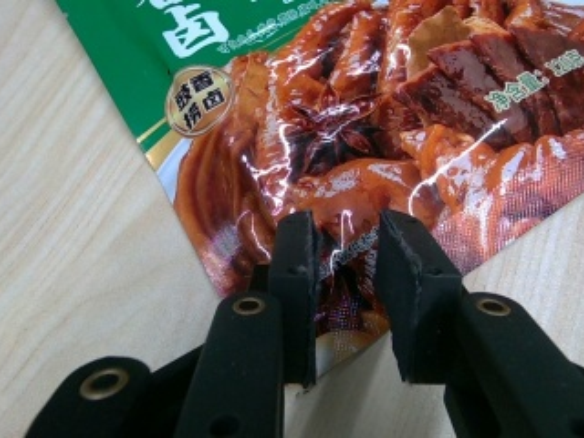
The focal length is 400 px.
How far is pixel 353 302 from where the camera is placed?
0.089m

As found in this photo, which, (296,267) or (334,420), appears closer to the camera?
(296,267)

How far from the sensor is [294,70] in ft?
0.430

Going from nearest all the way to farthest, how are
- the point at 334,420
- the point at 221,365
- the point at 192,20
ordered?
the point at 221,365
the point at 334,420
the point at 192,20

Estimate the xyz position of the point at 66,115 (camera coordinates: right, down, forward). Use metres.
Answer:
(-0.081, -0.037, 0.146)

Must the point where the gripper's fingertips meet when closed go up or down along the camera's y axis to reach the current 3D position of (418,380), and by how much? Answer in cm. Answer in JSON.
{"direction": "down", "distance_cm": 2.3}

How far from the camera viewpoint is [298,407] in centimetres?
10.1

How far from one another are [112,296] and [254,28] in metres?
0.101

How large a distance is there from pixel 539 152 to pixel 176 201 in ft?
0.362

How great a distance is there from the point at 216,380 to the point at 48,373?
85mm

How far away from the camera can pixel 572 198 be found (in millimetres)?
110

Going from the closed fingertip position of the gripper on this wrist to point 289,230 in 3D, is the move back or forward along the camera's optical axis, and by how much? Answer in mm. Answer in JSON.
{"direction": "back", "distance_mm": 26}

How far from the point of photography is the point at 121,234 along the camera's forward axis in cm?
12.6

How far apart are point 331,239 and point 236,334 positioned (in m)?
0.045

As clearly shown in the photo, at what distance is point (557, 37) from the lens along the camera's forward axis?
5.00 inches

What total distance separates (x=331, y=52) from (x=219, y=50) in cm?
3.8

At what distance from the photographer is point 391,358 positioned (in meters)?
0.103

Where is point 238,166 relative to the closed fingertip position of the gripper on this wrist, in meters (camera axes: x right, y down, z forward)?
(-0.031, -0.023, 0.007)

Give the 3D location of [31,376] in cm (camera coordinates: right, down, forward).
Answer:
(-7.2, 4.4, 11.2)

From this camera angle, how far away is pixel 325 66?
0.131m

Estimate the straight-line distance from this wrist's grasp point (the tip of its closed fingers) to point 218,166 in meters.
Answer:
0.045

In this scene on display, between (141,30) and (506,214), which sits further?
(141,30)

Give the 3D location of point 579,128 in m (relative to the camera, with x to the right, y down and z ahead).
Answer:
(0.086, -0.027, 0.114)

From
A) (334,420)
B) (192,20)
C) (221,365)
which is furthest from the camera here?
(192,20)

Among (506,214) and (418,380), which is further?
(506,214)

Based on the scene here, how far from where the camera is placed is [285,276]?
0.072 metres
